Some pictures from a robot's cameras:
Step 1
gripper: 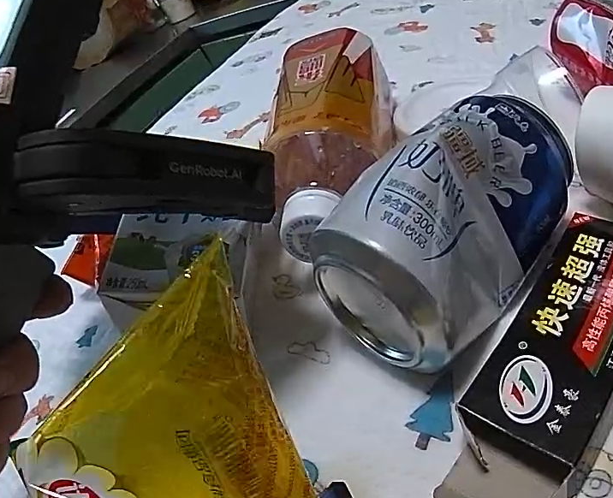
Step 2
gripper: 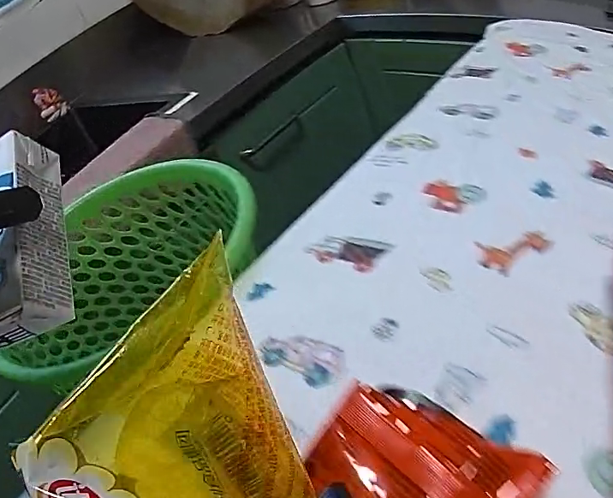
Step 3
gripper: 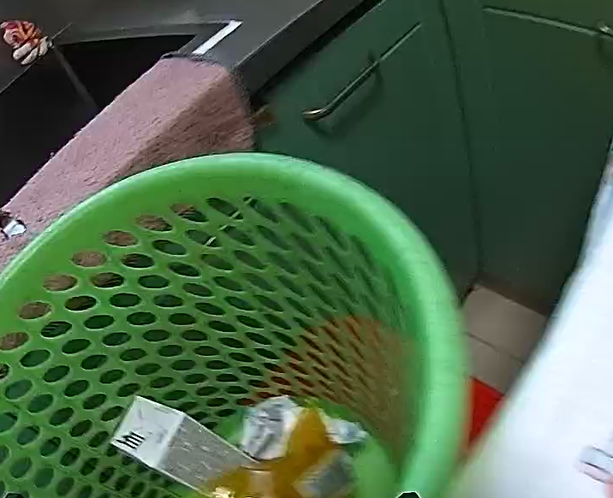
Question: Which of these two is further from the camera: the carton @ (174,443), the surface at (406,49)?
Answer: the surface at (406,49)

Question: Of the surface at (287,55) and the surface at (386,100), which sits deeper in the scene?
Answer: the surface at (386,100)

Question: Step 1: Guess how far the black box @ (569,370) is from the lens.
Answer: 15.2cm

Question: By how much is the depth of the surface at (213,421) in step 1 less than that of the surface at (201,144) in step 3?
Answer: 31.4cm

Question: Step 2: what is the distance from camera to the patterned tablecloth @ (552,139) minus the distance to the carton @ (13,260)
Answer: 16.2cm

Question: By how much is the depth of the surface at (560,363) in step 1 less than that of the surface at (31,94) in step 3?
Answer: 50.6cm

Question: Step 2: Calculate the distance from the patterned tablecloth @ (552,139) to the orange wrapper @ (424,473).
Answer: 30.8cm

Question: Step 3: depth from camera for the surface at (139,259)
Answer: 32.1cm

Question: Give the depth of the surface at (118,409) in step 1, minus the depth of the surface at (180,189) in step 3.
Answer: -20.6cm

